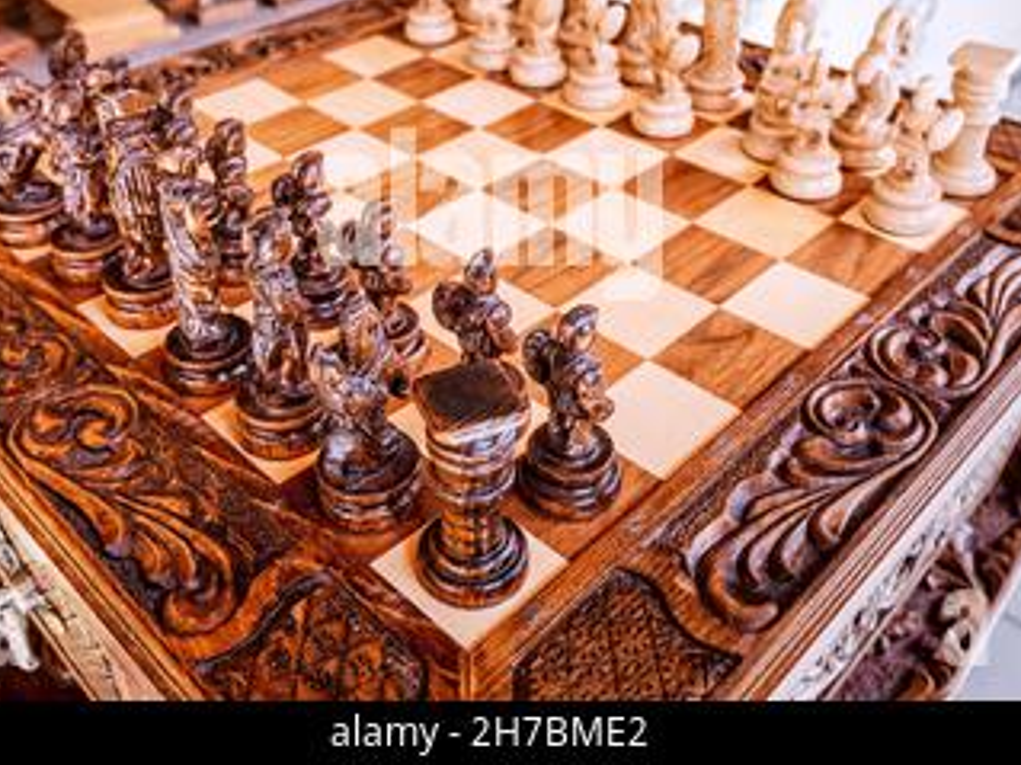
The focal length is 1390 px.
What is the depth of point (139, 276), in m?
0.630
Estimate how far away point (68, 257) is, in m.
0.650
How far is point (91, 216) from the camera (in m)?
0.664
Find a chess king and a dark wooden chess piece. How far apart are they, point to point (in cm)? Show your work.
Chess king: at (200, 292), depth ≈ 58.4 cm
Dark wooden chess piece: at (472, 481), depth ≈ 47.7 cm
Gap across the image ≈ 13.1 cm
Depth gap = 58.4 - 47.7 = 10.7 cm
Straight-line distance = √(gap across the image² + depth gap²) = √(13.1² + 10.7²) = 16.9 cm
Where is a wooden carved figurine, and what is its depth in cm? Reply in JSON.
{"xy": [276, 347], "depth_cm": 55.6}
